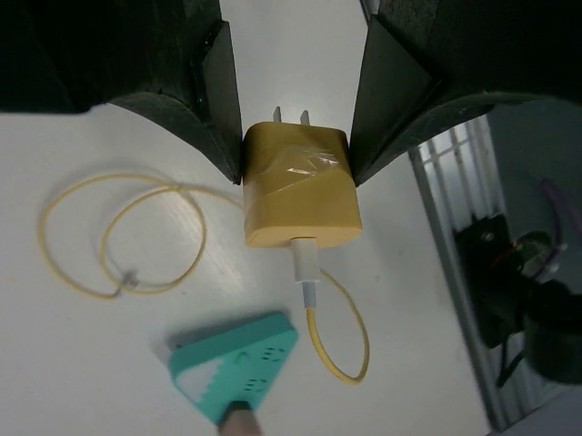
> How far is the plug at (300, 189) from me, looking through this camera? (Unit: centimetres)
12.6 centimeters
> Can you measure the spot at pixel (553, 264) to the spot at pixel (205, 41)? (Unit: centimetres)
59.1 centimeters
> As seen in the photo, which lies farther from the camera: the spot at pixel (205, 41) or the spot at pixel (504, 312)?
the spot at pixel (504, 312)
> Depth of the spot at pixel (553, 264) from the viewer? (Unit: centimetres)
49.8 centimeters
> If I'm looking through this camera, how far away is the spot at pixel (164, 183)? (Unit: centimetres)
33.0 centimeters
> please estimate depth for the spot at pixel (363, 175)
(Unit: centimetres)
13.1 centimeters
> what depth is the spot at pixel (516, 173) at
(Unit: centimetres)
43.4 centimeters
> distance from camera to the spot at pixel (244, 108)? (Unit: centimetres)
33.0 centimeters
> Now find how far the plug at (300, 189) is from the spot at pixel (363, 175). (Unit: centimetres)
2.4 centimeters
